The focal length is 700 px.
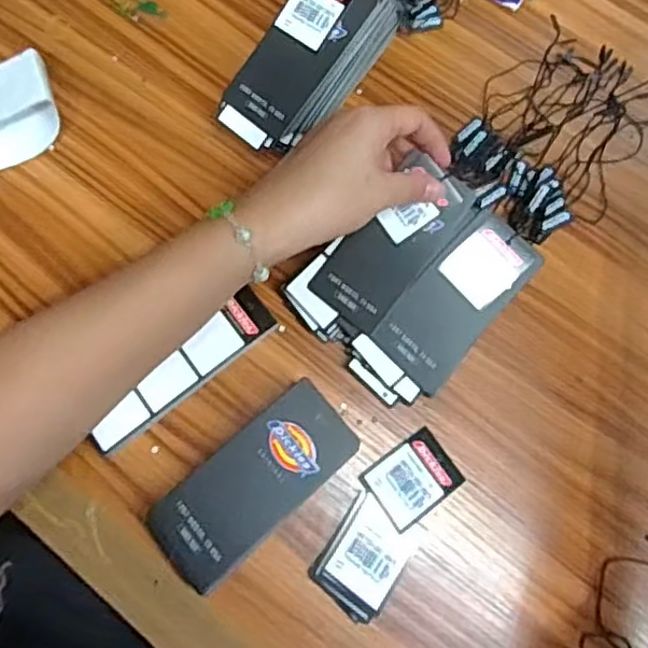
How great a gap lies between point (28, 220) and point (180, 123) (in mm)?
118

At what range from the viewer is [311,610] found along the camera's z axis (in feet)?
1.353

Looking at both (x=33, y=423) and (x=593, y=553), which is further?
(x=593, y=553)

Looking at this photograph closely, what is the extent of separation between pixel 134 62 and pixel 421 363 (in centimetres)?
29.5

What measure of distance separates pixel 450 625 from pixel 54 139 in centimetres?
37.9

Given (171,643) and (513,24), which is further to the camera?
(513,24)

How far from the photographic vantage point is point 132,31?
495 mm

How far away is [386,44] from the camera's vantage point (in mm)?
479

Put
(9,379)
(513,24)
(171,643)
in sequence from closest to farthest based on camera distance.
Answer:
(9,379) < (171,643) < (513,24)

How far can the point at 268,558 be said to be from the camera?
42.0cm

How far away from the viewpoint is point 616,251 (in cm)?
46.5

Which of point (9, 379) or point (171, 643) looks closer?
point (9, 379)

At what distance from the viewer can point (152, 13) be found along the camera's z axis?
0.494 metres

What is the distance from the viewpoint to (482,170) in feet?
1.554

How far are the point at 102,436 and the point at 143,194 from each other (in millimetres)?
157

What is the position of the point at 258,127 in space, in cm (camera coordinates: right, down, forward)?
(-4.2, -12.7, 43.6)

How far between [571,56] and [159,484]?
41.2cm

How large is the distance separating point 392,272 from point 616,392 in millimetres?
157

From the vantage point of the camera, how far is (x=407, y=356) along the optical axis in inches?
17.01

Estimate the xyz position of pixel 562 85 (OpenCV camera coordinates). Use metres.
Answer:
(0.178, -0.178, 0.496)

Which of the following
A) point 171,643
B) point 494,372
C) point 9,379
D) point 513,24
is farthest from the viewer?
point 513,24

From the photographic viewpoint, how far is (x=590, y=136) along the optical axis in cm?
48.7

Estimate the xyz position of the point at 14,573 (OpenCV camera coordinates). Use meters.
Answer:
(-0.198, 0.153, 0.493)
